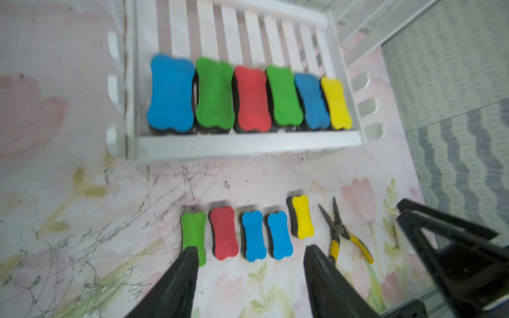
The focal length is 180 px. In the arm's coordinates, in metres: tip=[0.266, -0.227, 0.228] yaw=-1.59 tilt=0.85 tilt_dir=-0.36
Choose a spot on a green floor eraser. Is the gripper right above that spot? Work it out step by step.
Green floor eraser: at (194, 233)
Spot straight below the gripper: (204, 231)
Error right in the picture ≈ -0.014 m
Error up in the picture ≈ -0.001 m
Picture right, in the arm's axes = (cos(yaw), sin(yaw)) = (cos(-1.59), sin(-1.59)) = (-0.019, -1.000)
Picture up, in the arm's axes = (-sin(yaw), cos(yaw)) = (1.000, -0.019)
Move = error right * picture right + error up * picture up = -0.014 * (-0.019, -1.000) + (-0.001) * (1.000, -0.019) = (-0.001, 0.014) m
Target = tip + move = (0.266, -0.227) + (-0.001, 0.014) = (0.265, -0.213) m
Distance to move = sqrt((-0.001)^2 + 0.014^2) = 0.014 m
Lined up (within 0.02 m)? 0.014 < 0.02, so yes
